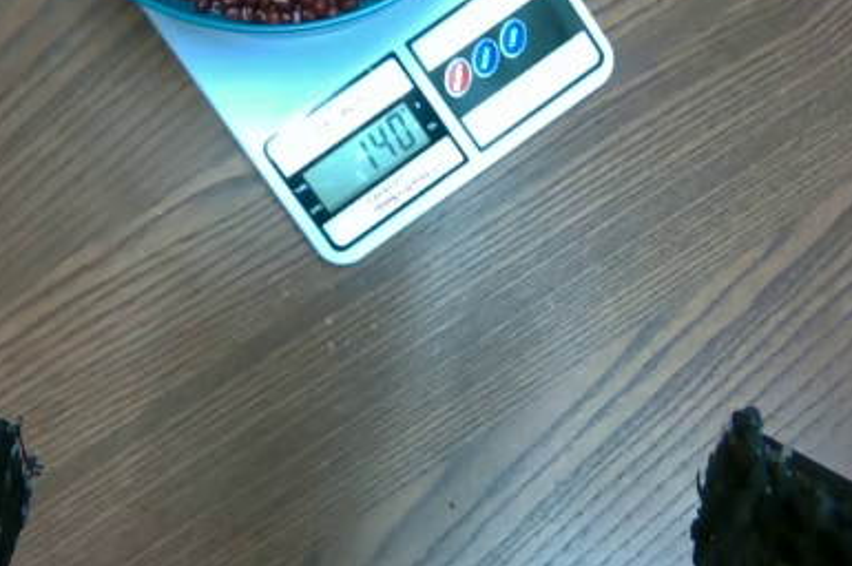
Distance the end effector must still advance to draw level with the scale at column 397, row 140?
Roughly 21.4 cm
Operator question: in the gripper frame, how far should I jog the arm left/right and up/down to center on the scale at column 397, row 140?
Right by 0.9 cm, down by 3.6 cm
